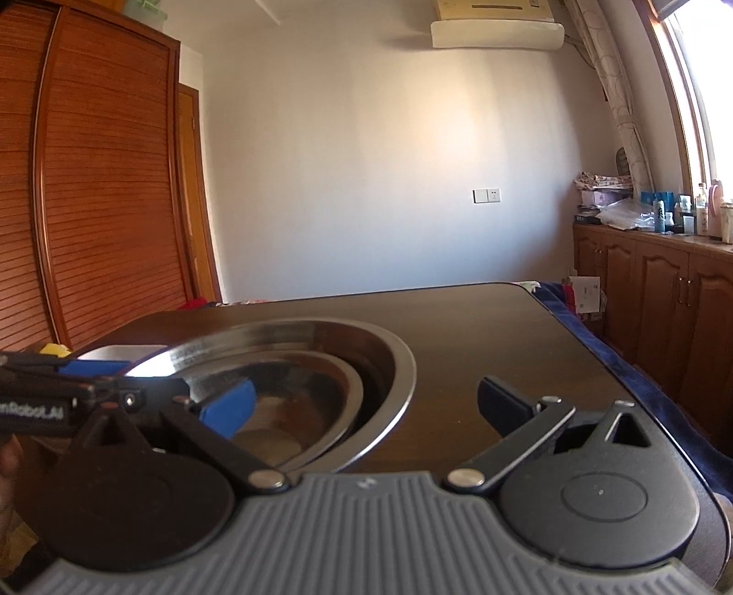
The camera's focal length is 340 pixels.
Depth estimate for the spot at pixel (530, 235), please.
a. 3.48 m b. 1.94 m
b
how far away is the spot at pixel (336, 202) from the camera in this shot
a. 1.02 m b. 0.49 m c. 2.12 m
c
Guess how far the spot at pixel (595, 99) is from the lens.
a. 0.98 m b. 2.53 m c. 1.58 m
c
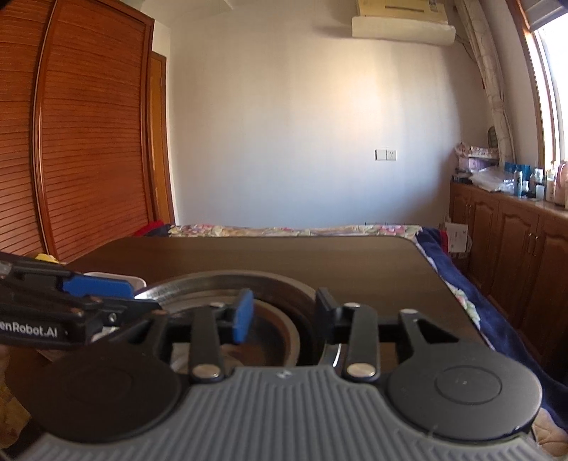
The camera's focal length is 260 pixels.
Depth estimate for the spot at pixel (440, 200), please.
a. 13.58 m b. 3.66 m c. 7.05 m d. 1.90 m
d
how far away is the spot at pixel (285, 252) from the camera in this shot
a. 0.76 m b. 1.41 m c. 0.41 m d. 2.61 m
c
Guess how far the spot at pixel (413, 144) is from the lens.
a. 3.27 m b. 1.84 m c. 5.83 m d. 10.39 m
b
